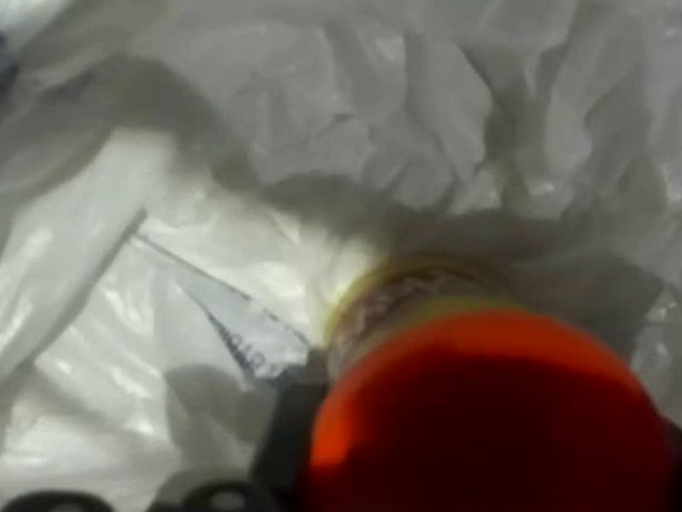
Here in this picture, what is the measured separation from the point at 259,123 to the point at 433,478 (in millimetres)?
71

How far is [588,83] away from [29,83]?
0.09 metres

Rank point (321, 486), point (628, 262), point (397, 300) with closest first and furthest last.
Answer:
point (321, 486) → point (397, 300) → point (628, 262)

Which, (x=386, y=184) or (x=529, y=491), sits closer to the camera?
(x=529, y=491)

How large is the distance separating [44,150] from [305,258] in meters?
0.05

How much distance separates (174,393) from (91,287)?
0.088 feet

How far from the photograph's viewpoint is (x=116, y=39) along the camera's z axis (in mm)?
135

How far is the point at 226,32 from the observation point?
16.0 centimetres

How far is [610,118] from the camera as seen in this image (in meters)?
0.17

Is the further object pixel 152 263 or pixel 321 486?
pixel 152 263

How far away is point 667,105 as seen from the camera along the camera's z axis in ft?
0.55

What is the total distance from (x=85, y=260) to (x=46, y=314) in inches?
0.47

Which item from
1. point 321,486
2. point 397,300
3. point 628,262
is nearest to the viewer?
point 321,486

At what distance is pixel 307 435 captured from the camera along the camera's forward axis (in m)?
0.14

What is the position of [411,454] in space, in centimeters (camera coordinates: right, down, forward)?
(0.9, 2.5, 12.6)

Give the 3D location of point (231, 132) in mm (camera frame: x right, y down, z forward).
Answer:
(-19, -21, 171)

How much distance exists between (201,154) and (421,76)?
3.9 cm

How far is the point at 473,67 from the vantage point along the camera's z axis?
16.6 centimetres

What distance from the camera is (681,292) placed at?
0.18m

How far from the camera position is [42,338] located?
0.582 ft

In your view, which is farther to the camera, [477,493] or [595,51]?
[595,51]

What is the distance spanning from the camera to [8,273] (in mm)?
168

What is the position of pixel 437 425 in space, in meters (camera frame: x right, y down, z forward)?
(0.012, 0.021, 0.126)
